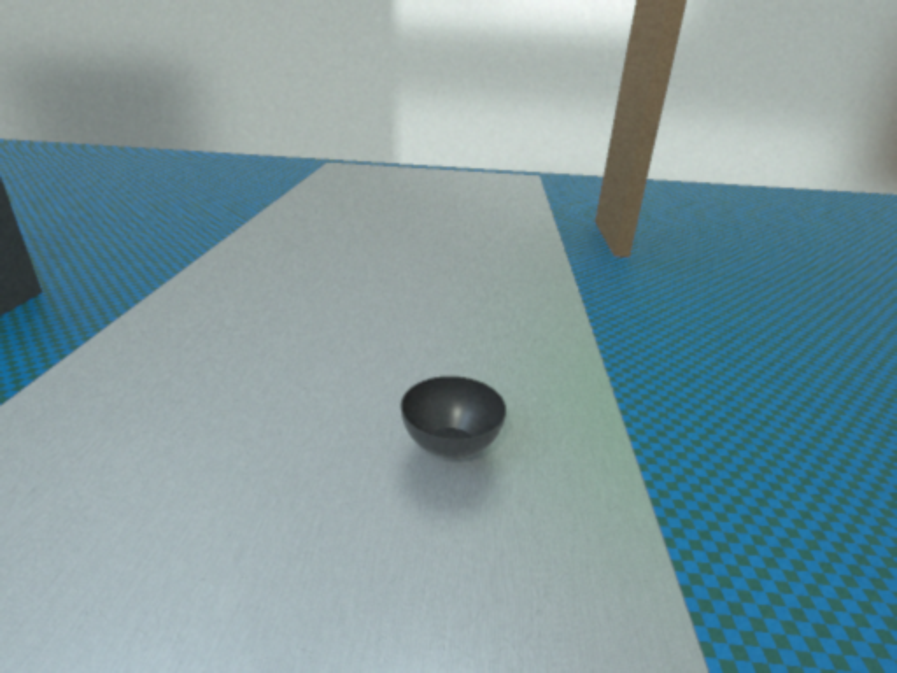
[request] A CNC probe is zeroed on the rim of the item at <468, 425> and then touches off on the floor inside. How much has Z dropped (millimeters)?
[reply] 42 mm
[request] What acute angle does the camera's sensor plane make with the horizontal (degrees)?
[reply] 61 degrees
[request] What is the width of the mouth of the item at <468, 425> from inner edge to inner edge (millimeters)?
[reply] 91 mm
